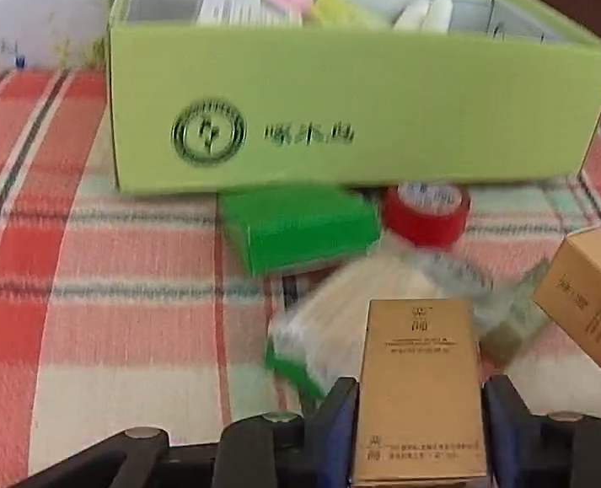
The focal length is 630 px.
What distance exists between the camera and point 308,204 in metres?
0.280

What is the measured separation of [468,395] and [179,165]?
0.211m

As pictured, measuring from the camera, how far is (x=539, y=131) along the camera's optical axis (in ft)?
1.107

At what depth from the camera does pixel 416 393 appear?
13.4 centimetres

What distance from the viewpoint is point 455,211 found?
32.6 cm

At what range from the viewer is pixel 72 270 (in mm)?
285

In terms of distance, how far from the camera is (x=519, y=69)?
307 mm

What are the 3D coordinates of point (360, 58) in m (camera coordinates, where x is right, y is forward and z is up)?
(0.026, 0.287, 0.088)

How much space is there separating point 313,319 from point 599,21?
1.308 ft

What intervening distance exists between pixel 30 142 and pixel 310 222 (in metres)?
0.199

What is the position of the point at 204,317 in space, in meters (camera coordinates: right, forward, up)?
(-0.043, 0.274, -0.032)

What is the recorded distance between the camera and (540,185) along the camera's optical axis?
38.6cm

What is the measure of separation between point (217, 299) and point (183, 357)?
0.035m

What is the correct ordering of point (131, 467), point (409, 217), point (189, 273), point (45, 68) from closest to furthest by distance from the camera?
point (131, 467) < point (189, 273) < point (409, 217) < point (45, 68)

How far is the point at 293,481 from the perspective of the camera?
0.318 feet

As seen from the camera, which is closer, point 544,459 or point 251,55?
point 544,459

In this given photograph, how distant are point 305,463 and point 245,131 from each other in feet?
0.729

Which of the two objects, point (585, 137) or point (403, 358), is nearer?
point (403, 358)

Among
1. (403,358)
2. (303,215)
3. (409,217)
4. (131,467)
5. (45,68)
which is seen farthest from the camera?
(45,68)

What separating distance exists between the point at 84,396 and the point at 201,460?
0.519 ft

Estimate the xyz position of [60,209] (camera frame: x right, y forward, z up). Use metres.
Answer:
(-0.128, 0.314, 0.018)

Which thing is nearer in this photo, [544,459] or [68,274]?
[544,459]

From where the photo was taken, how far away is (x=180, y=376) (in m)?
0.251
